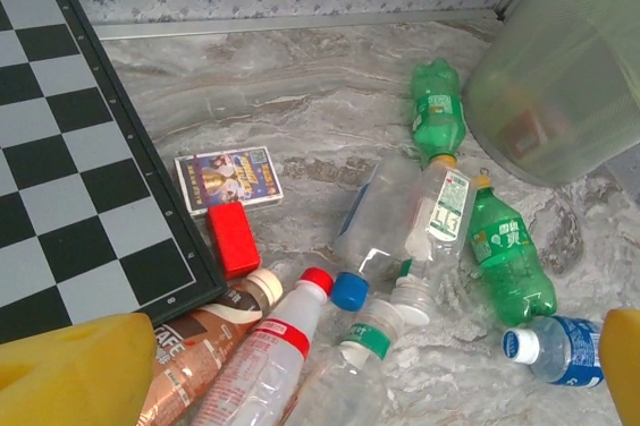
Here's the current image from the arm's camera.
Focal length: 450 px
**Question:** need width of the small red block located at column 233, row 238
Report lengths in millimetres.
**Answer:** 31 mm.

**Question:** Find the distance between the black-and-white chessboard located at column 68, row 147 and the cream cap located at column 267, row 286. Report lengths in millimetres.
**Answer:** 194 mm.

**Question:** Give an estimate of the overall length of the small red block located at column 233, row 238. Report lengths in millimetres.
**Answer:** 65 mm.

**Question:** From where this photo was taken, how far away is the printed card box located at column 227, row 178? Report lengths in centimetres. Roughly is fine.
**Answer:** 41 cm.

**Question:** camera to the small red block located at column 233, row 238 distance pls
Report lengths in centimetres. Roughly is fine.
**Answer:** 38 cm.

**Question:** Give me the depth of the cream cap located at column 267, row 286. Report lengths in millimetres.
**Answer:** 363 mm.

